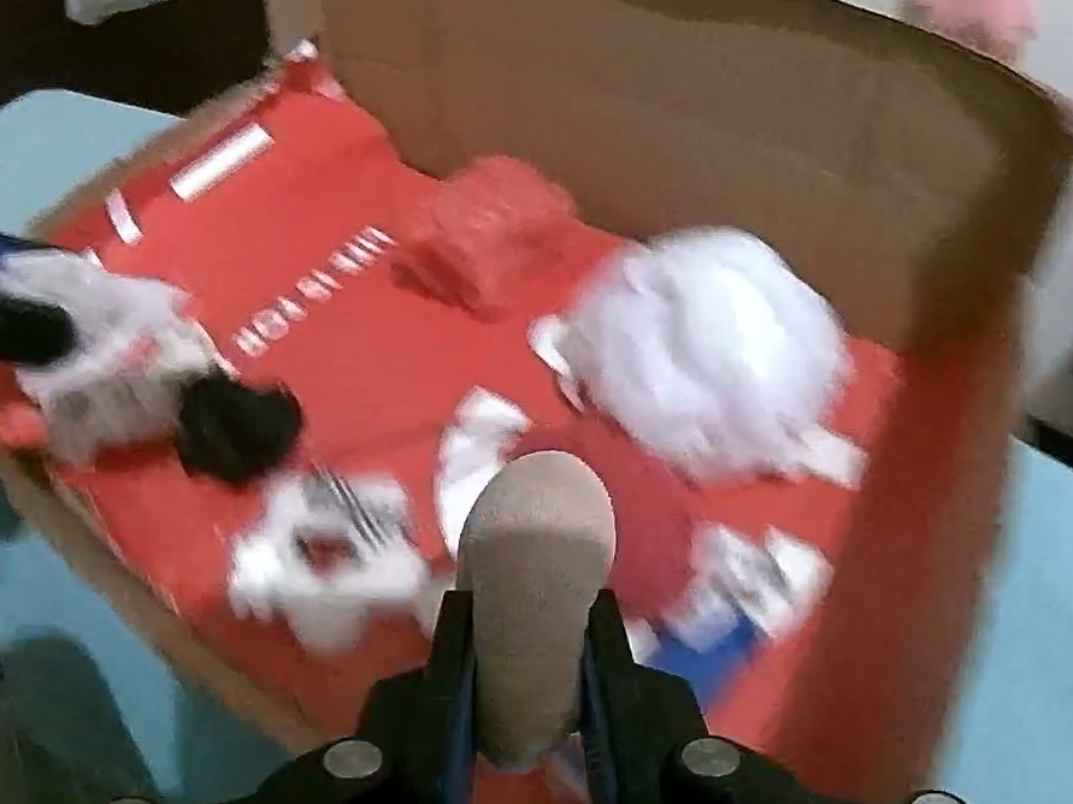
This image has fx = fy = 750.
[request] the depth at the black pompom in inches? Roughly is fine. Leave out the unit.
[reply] 9
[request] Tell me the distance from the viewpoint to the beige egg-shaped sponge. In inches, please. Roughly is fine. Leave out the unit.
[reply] 4
